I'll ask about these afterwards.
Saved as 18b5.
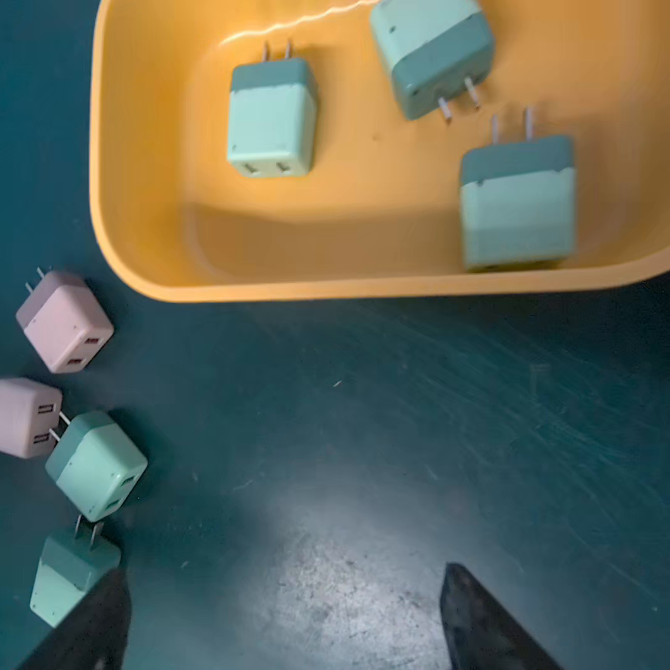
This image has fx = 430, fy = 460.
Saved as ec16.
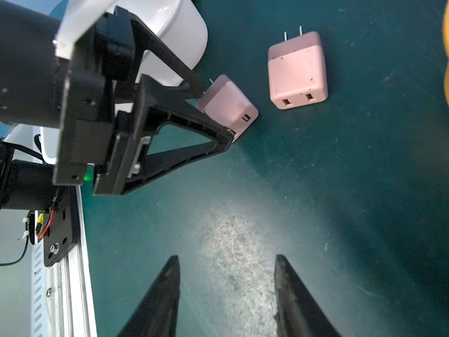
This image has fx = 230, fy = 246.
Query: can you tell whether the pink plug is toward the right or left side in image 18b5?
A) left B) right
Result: A
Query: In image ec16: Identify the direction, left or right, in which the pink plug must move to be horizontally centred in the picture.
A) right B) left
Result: B
